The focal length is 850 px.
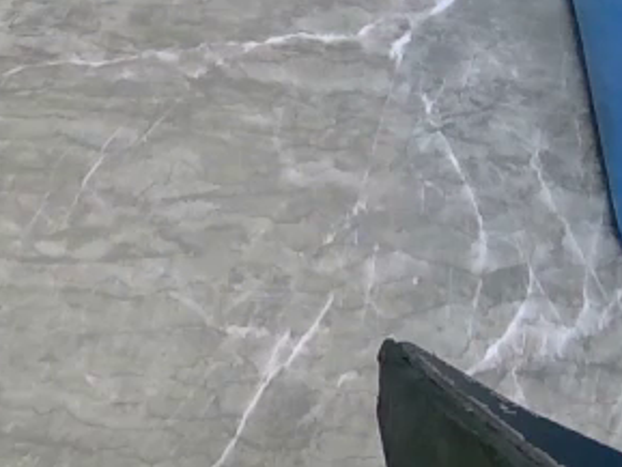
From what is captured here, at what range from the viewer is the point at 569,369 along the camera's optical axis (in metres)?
0.29

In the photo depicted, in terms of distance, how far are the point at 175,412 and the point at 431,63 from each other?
0.20 m

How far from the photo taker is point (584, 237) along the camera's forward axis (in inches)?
12.97

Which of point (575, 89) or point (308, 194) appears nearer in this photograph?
point (308, 194)

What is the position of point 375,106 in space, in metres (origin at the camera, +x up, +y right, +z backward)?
(0.050, 0.024, -0.342)

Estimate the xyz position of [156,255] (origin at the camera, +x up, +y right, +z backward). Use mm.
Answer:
(-7, -51, -273)

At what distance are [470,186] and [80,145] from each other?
0.14 m

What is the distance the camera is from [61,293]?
255mm

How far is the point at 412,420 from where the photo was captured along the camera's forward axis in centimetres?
13.2

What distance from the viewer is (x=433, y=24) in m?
0.38

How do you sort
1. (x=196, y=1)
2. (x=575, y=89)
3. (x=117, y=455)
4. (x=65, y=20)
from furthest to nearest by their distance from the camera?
(x=575, y=89) > (x=196, y=1) > (x=65, y=20) > (x=117, y=455)

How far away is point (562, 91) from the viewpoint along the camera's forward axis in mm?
377

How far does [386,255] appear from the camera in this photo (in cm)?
30.0

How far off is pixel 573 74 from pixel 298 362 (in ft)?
0.65

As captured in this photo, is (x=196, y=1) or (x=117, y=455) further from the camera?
(x=196, y=1)

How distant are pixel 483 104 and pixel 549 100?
1.25 inches

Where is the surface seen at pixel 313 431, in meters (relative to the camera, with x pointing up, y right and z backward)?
(-0.059, 0.000, -0.253)

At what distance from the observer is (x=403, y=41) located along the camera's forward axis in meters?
0.37

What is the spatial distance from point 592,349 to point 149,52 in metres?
0.19

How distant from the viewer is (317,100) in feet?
1.10

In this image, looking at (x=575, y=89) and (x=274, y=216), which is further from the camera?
(x=575, y=89)

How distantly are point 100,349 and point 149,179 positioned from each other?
6.9cm

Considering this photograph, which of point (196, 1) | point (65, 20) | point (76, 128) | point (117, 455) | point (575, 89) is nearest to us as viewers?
point (117, 455)
